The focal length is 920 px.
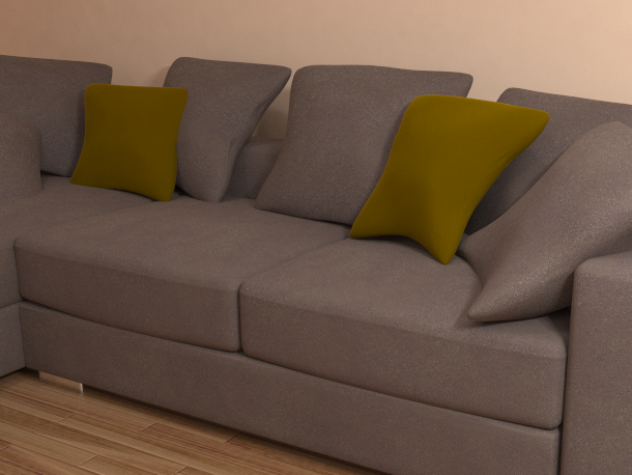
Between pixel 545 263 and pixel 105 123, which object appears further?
pixel 105 123

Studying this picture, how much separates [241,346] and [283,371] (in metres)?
0.19

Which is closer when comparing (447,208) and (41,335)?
(447,208)

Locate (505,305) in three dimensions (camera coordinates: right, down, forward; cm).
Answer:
(47, 17, 227)

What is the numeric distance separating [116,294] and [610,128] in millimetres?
1648

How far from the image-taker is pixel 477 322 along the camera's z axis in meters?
2.39

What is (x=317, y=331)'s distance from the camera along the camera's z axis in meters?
2.63

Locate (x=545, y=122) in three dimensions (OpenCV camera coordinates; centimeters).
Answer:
(69, -35, 274)

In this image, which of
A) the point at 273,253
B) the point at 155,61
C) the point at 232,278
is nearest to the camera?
the point at 232,278

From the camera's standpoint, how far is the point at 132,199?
12.7ft

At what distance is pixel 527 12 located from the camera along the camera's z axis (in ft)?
11.7

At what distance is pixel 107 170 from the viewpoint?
12.9ft

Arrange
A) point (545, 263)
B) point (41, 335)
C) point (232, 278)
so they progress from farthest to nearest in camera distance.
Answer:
point (41, 335) > point (232, 278) > point (545, 263)

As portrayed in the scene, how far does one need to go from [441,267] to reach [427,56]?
4.51ft

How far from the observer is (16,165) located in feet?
12.5

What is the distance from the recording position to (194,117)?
3.90 metres

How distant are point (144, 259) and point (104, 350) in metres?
0.40

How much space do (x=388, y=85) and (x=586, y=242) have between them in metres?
1.38

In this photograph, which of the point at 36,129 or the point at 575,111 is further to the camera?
the point at 36,129

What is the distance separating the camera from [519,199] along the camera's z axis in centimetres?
266

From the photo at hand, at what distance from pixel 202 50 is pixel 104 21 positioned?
657mm

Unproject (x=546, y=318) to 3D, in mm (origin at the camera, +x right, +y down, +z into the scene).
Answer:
(612, 216, 2402)

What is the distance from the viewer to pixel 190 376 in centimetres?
297
